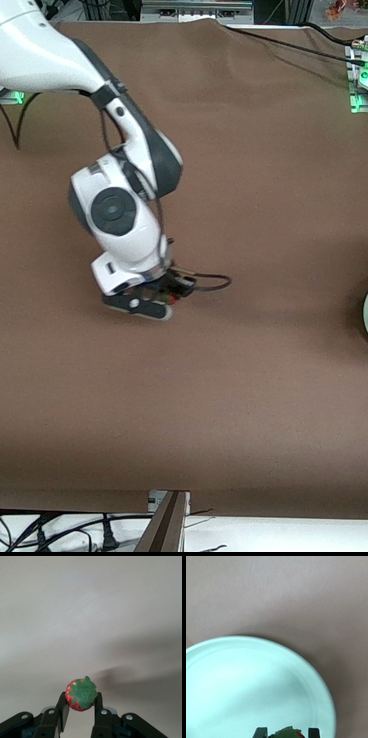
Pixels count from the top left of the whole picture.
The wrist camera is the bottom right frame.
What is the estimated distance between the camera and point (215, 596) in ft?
0.818

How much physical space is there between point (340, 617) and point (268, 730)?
15.2 cm

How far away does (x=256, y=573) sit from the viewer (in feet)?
0.794

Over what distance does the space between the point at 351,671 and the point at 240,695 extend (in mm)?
127

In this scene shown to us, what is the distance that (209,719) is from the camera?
10.70 inches

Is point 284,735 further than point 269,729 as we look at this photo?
No

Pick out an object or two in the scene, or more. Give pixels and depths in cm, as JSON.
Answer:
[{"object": "plate", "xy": [215, 699], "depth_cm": 26.6}]

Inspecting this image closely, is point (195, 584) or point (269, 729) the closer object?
point (195, 584)

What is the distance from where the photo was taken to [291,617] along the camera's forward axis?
0.814 feet

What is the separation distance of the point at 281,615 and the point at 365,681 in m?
0.120

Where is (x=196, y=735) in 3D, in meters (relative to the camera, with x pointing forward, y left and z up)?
(0.276, 0.092, -0.103)

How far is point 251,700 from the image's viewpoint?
10.41 inches

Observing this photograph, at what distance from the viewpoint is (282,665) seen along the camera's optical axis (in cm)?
25.1

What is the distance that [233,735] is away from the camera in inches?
10.79

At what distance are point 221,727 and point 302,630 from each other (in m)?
0.145

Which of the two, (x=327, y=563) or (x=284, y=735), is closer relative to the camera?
(x=284, y=735)

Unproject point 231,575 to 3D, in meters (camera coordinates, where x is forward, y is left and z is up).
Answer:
(0.244, 0.045, 0.072)

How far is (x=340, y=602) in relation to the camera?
242 mm
